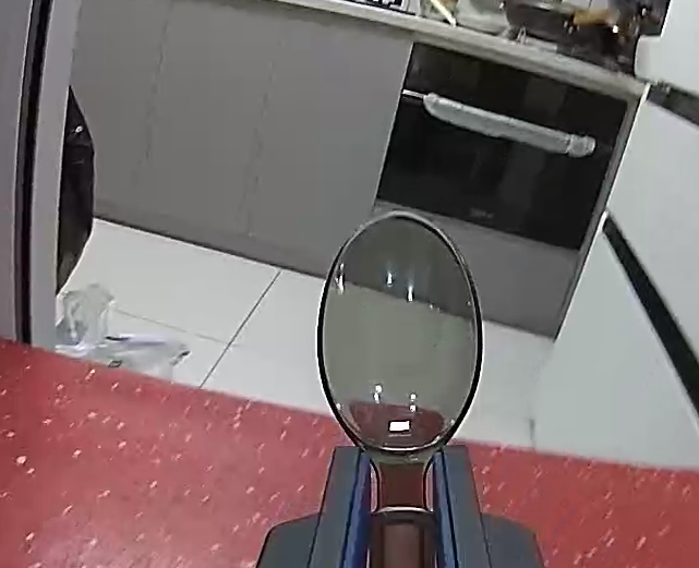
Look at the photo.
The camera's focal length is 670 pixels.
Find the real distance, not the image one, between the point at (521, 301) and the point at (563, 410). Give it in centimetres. 70.2
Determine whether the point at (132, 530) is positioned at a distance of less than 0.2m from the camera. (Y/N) N
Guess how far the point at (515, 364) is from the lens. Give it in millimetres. 1720
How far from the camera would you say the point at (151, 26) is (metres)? 1.754
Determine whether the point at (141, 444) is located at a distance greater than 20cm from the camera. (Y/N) Y
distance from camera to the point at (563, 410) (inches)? 47.4
